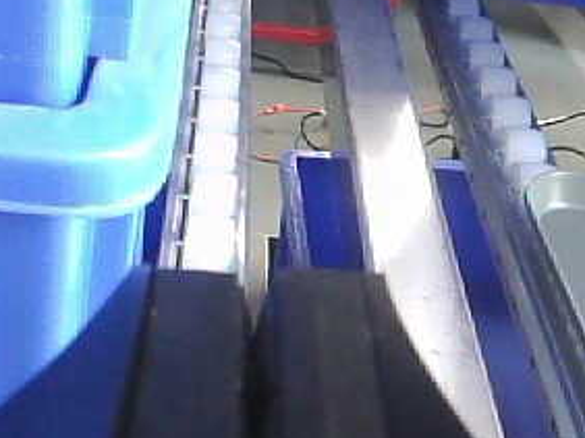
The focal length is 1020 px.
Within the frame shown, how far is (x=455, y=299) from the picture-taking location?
42.7cm

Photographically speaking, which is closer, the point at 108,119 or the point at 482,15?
the point at 108,119

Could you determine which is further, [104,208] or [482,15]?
[482,15]

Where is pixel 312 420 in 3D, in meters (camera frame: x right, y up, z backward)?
(0.002, -0.017, -0.088)

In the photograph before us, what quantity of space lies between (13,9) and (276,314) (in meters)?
0.124

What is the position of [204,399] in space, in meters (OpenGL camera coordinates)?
(-0.008, -0.016, -0.092)

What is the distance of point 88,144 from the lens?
0.680ft

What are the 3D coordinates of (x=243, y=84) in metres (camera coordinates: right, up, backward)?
(-0.029, 0.080, -0.609)

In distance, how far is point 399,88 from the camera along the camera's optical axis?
0.594 m

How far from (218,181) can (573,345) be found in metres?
0.184

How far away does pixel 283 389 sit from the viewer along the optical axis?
0.093m

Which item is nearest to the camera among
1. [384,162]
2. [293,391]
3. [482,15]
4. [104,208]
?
[293,391]

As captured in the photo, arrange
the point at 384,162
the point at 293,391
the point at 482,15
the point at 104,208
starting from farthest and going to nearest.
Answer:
the point at 482,15, the point at 384,162, the point at 104,208, the point at 293,391

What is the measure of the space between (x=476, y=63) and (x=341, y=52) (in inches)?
3.93

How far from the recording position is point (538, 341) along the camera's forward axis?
0.442 m

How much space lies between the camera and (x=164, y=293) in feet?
0.356

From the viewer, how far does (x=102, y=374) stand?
94 millimetres

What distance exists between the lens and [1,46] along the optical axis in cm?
20.7

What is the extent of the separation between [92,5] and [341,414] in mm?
161

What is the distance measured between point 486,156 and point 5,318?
0.382m

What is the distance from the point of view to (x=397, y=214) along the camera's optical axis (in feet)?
1.549

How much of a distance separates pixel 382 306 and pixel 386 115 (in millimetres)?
453
